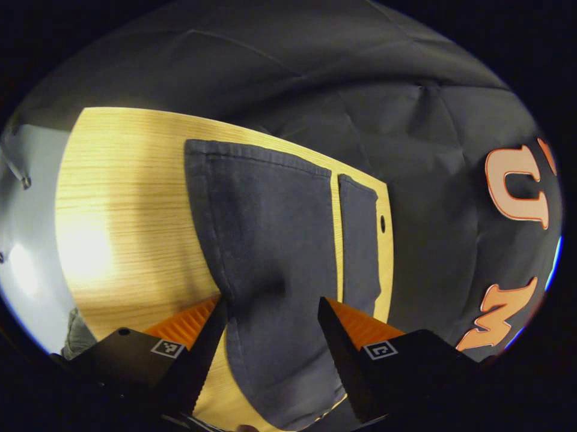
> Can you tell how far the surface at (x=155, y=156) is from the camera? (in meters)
about 0.116 meters
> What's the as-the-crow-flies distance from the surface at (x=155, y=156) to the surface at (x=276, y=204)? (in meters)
about 0.129 meters
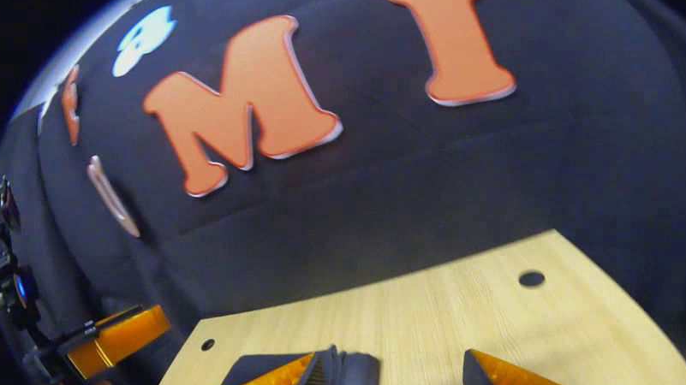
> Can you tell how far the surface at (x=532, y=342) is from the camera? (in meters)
about 0.260 meters
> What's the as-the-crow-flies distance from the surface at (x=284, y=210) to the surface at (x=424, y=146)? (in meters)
about 0.301 meters
